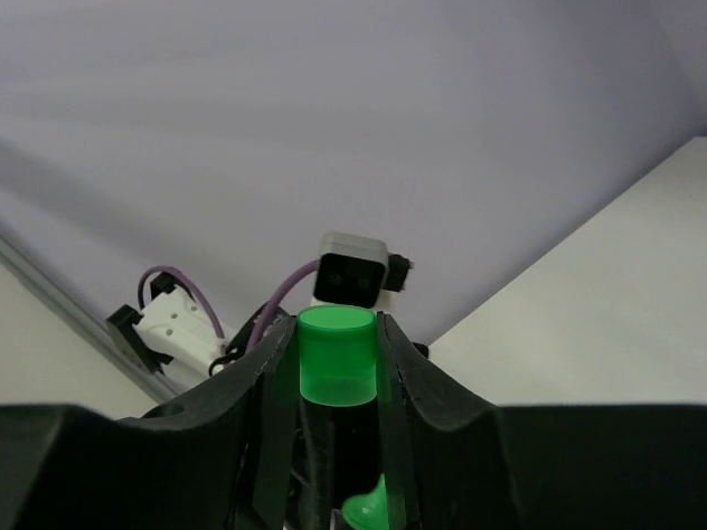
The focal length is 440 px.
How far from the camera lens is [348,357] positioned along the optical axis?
0.129 metres

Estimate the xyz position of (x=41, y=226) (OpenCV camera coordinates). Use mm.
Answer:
(-510, -63, 717)

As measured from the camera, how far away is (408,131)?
0.709 metres

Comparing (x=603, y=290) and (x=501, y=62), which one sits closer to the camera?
(x=603, y=290)

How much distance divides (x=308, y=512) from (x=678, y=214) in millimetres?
657

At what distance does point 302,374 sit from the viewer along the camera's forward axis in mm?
132

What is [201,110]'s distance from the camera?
0.677m

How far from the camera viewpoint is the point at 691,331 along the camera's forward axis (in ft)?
1.492

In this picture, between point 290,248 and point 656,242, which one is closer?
point 656,242

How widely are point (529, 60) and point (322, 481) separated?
0.707m

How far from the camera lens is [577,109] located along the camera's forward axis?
713 mm

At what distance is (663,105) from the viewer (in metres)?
0.718

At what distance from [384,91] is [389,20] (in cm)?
9.9

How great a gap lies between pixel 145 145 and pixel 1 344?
432 millimetres

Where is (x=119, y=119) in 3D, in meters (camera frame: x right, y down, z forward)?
(-0.359, -0.223, 0.673)

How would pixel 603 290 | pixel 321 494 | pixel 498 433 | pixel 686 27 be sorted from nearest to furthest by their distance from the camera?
pixel 498 433, pixel 321 494, pixel 603 290, pixel 686 27

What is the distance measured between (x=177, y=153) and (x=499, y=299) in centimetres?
57.8

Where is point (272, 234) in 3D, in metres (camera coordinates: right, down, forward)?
(-0.137, -0.052, 0.748)

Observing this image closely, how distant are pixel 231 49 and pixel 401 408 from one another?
700 mm

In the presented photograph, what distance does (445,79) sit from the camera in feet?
2.258

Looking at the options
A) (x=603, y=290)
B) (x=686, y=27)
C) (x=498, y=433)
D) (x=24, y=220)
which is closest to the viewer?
(x=498, y=433)

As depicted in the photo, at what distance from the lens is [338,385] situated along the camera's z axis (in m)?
0.132

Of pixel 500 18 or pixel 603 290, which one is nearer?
pixel 603 290
